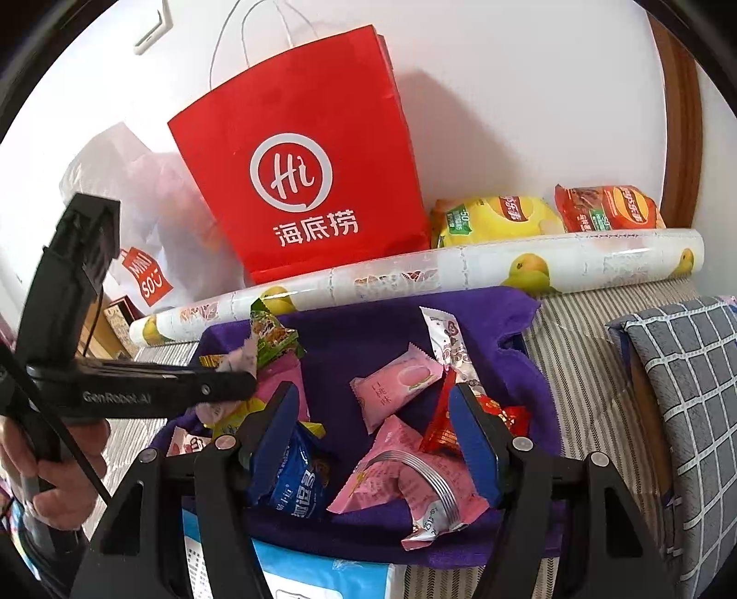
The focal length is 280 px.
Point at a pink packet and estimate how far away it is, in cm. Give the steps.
Location: (380, 394)
Endpoints: (361, 407), (426, 354)
Apparent size = √((426 − 361)² + (407 − 354)²) = 84 px
Physical size ≈ 6.6 cm
Depth = focal length × physical size / apparent size = 280 × 6.6 / 84 = 22.0 cm
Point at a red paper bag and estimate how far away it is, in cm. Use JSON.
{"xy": [298, 152], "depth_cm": 22.2}
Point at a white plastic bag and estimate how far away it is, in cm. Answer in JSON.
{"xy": [178, 258], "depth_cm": 29.3}
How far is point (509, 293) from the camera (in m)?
0.22
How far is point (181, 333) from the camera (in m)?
0.32
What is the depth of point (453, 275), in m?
0.24
